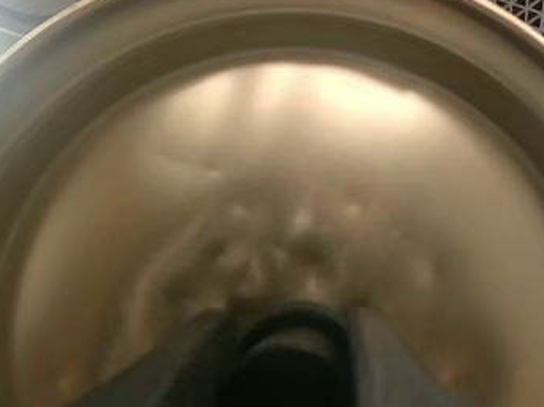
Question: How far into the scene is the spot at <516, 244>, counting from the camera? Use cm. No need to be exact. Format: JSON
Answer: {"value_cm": 13}

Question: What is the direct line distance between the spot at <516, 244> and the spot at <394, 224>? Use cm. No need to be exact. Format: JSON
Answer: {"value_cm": 3}

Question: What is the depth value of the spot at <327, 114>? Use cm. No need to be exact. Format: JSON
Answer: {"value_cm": 14}

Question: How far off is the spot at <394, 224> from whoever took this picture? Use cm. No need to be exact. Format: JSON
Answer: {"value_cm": 14}

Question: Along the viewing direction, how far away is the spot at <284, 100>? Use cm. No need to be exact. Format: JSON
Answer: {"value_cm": 14}

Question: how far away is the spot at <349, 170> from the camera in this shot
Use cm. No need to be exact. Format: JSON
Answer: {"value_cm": 14}

